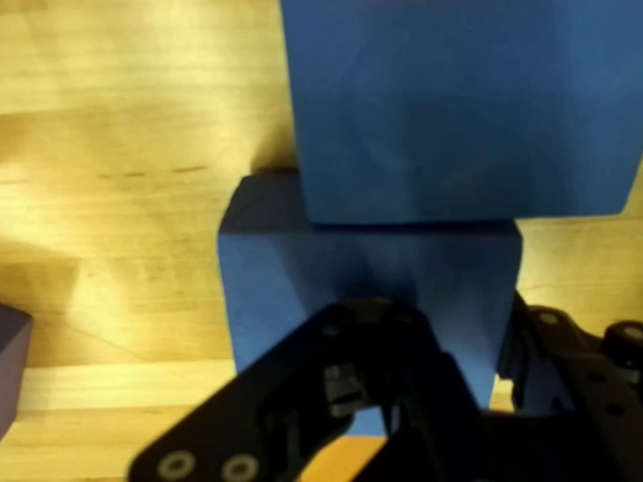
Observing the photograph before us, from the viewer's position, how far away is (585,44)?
91mm

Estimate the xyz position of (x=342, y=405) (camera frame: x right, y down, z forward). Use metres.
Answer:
(0.005, 0.040, 0.119)

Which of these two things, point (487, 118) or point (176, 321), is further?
point (176, 321)

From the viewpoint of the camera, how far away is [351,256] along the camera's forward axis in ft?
0.403

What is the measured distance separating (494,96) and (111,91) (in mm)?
105

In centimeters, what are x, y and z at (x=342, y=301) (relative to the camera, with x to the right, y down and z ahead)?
(0.6, 1.6, 12.8)

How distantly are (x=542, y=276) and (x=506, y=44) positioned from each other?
96 millimetres

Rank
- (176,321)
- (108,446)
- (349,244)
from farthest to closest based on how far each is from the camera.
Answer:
(108,446), (176,321), (349,244)

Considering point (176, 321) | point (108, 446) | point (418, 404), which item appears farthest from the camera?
point (108, 446)

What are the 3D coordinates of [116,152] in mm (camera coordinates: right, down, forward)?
(-61, -27, 154)

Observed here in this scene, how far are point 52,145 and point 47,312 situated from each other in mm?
72

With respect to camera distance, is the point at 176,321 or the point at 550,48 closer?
the point at 550,48

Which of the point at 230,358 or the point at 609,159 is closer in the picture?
the point at 609,159

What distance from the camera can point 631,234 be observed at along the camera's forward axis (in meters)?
0.152

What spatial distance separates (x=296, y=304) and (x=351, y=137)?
0.049 m

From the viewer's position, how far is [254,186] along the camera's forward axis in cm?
14.2

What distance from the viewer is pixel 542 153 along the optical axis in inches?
4.03

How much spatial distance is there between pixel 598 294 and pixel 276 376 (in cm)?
12.5

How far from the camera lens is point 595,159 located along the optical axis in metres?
0.102

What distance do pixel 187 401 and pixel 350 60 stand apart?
0.556 ft

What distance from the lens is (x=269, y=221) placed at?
0.126 metres

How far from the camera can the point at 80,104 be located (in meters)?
0.146

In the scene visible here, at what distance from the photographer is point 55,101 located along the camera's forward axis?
0.481 ft
